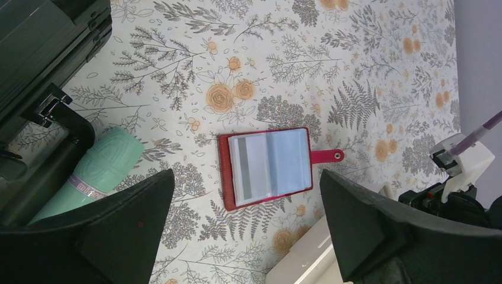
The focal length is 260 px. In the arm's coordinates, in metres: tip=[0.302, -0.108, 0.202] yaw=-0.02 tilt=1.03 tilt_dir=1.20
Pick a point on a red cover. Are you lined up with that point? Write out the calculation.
Red cover: at (328, 156)
Where the gripper would land if lowered straight down: (172, 168)
Error right in the picture ≈ 0.249 m
Error up in the picture ≈ 0.016 m
Picture right, in the arm's axes = (cos(yaw), sin(yaw)) = (cos(-0.02), sin(-0.02)) = (1.000, -0.020)
Picture up, in the arm's axes = (-sin(yaw), cos(yaw)) = (0.020, 1.000)
Move = error right × picture right + error up × picture up = 0.249 × (1.000, -0.020) + 0.016 × (0.020, 1.000) = (0.249, 0.011) m
Goal = tip + move = (0.302, -0.108) + (0.249, 0.011) = (0.551, -0.097) m
Distance to move = √(0.249² + 0.011²) = 0.249 m
Lined up (within 0.02 m)? 0.249 ≥ 0.02, so no
